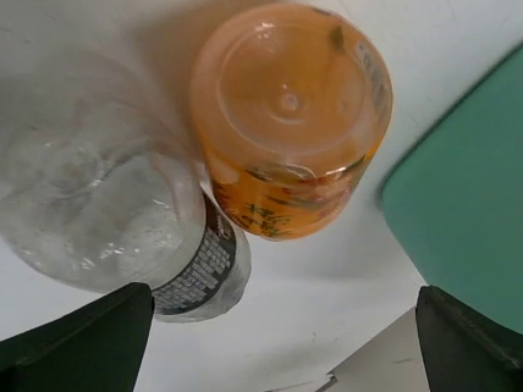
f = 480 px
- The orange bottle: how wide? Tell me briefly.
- Roughly 63 mm.
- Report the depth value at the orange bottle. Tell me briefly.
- Around 148 mm.
